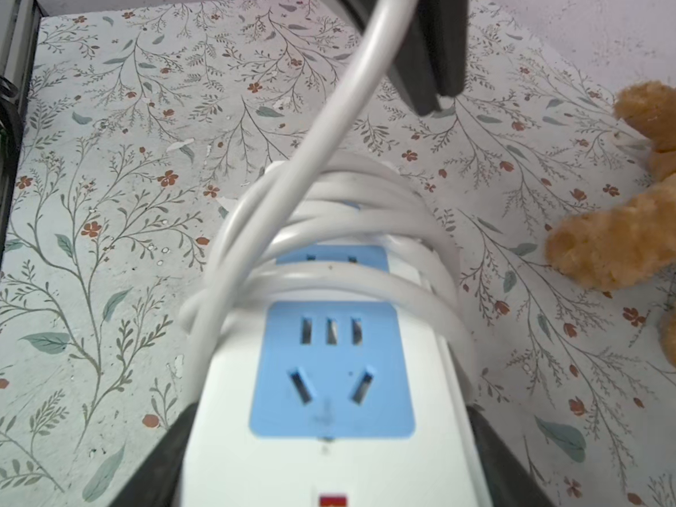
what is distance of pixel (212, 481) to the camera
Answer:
72 mm
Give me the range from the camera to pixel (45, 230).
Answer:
329 mm
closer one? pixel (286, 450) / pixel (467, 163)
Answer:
pixel (286, 450)
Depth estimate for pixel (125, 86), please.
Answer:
444 mm
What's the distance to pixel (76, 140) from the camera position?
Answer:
389 mm
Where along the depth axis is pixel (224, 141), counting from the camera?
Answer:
405 mm
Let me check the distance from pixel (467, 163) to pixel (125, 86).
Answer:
413 mm
